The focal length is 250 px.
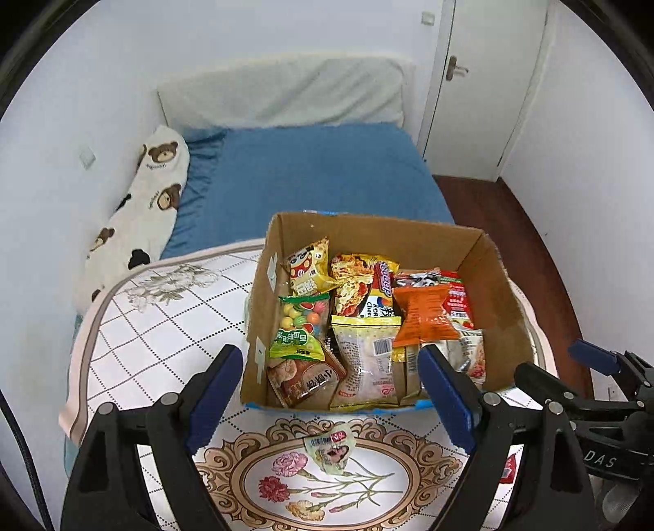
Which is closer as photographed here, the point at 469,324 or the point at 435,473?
the point at 435,473

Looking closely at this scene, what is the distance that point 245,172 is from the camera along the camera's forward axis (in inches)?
42.26

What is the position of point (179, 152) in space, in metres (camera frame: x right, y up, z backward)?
(-0.791, 0.663, -1.030)

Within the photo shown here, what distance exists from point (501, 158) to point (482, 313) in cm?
214.9

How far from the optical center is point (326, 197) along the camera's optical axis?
3.222 feet

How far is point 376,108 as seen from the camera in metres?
1.279

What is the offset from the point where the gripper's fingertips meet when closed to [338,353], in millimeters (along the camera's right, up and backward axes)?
(13, -67, -196)

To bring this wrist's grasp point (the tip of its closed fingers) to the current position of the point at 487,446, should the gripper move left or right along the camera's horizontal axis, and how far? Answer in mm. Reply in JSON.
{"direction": "right", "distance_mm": 45}

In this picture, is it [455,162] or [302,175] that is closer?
[302,175]

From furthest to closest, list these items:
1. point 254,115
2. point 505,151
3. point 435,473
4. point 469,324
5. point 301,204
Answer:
1. point 505,151
2. point 254,115
3. point 301,204
4. point 469,324
5. point 435,473

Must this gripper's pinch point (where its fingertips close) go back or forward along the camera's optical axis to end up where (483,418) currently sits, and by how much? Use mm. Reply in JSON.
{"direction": "back", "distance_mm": 69}

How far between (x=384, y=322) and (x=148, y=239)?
0.974 metres

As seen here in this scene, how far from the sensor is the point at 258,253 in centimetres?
43.9

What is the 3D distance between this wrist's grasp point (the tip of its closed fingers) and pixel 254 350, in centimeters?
15.5

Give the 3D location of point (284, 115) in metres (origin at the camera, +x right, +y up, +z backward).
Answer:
(-0.269, 0.980, -1.275)

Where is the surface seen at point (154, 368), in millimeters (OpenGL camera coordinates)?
(-252, -131, -280)

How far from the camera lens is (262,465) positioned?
251mm

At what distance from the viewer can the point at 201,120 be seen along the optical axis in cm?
119.3

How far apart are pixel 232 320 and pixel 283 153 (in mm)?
1065

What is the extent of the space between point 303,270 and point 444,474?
0.378m

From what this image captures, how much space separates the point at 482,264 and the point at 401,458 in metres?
0.323

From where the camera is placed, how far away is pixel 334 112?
1285mm

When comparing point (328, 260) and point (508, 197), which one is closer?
point (328, 260)

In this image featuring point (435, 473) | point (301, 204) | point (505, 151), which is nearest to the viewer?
point (435, 473)

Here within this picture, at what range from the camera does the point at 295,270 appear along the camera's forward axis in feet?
1.183

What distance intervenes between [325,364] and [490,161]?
230.1 centimetres

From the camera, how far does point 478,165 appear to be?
5.753 ft
